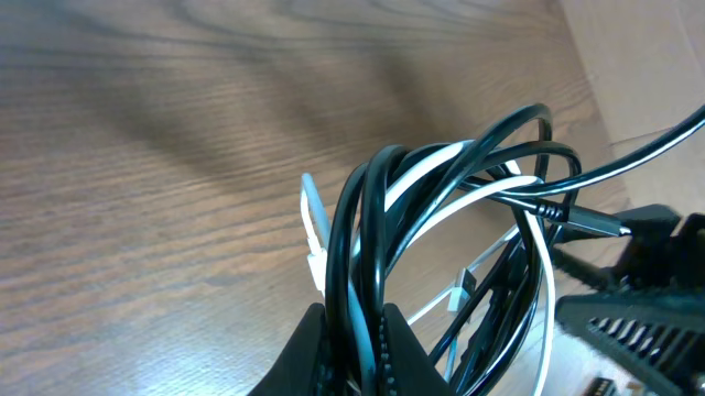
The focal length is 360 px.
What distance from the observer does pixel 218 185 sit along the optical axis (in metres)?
0.308

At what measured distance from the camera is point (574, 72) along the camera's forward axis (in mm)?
744

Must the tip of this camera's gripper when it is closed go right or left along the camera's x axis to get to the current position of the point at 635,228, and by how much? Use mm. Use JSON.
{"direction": "right", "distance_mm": 167}

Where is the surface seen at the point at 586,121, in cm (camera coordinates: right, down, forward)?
(47.6, -15.8, 72.9)

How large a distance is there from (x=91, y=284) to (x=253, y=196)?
5.30 inches

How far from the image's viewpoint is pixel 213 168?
308mm

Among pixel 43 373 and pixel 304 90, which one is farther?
pixel 304 90

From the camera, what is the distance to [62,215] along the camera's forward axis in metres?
0.246

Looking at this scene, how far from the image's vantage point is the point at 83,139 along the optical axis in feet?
0.854

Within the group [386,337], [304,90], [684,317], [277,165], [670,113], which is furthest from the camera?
[670,113]

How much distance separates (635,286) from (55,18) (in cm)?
43.9

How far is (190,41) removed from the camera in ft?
1.038

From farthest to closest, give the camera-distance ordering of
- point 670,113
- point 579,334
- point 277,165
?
point 670,113 → point 277,165 → point 579,334

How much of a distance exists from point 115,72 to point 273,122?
0.434ft

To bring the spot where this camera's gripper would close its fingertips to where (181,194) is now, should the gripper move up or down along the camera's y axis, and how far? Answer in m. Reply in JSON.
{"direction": "up", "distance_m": 0.037}

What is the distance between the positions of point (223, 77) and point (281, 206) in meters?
0.130

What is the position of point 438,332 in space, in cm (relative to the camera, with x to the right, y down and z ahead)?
(9.7, 15.6, 41.3)

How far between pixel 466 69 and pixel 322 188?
0.322 metres

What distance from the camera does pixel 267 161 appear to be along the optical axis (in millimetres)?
336

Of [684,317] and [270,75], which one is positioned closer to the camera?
[684,317]

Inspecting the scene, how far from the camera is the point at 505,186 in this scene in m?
0.117

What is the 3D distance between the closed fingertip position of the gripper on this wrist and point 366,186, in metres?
0.037

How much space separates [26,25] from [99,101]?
0.066 metres

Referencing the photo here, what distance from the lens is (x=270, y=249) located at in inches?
12.70

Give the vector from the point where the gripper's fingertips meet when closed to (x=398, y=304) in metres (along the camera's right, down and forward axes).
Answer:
(0.048, 0.081, 0.294)

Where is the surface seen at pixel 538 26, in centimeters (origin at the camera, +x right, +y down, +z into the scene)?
(35.7, -33.4, 69.1)

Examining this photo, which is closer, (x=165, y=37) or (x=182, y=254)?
(x=182, y=254)
